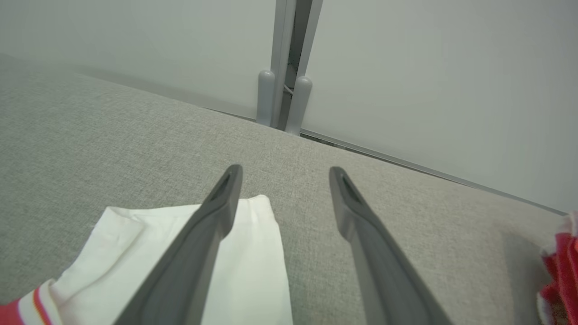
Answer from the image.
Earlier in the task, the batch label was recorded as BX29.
Need the camera-distance difference: the surface at [76, 153] minus the surface at [202, 280]. (in centimetres) Digits only. Answer: 11.3
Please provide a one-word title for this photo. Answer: Cloth
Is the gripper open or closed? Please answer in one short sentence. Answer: The gripper is open.
Let me check the distance from the surface at [119, 188] to the surface at [295, 304]. (in centimetres) Digits only. Answer: 15.2
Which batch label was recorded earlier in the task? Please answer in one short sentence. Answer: The recorded batch label was BX29.
Determine the distance from the spot at [253, 271] to the surface at [54, 164]. (in centimetres) Digits only. Answer: 17.7
Who's closer to the camera, the spot at [253, 271] or the surface at [393, 204]? Answer: spot at [253, 271]
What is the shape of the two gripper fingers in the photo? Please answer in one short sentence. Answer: The gripper fingers are long and narrow, with blunt tips.
